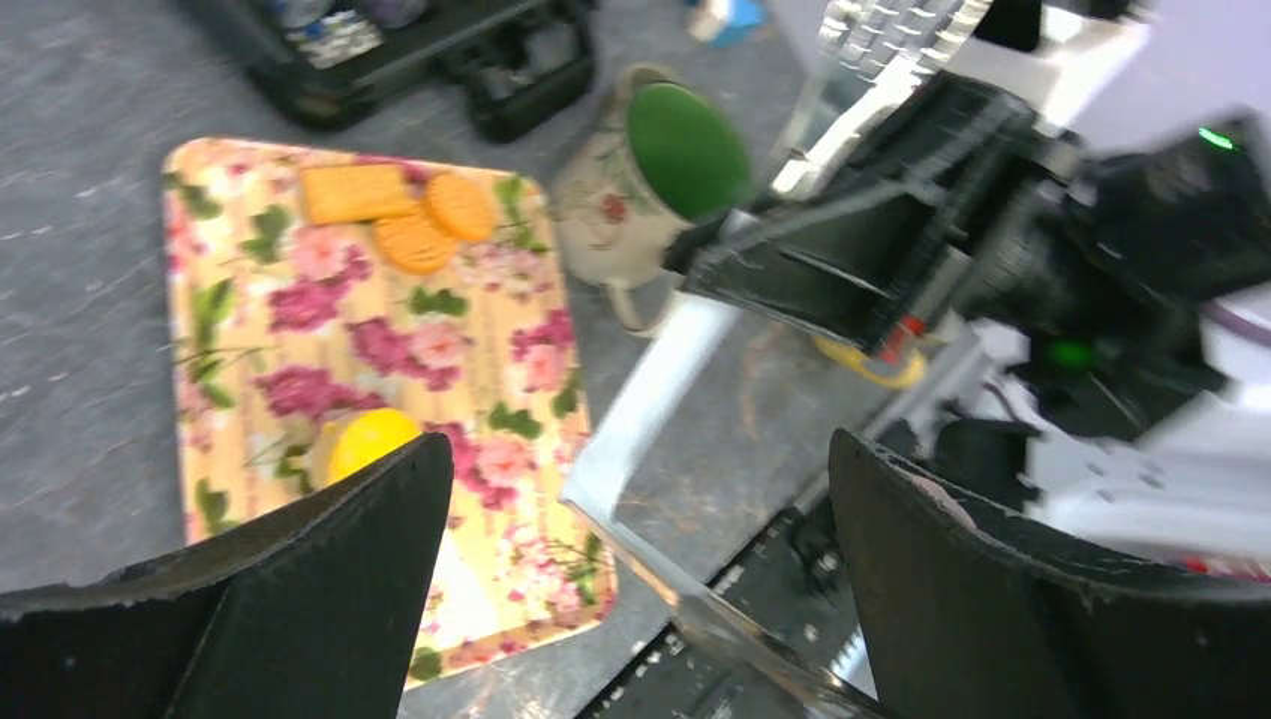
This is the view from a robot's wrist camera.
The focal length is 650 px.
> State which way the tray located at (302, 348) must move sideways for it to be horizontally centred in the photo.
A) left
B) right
B
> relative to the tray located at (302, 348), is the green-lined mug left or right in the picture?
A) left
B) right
B
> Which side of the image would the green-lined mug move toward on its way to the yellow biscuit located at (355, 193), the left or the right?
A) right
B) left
B
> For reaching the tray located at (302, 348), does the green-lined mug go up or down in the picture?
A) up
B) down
B
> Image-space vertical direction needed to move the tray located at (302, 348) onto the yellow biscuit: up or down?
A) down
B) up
B
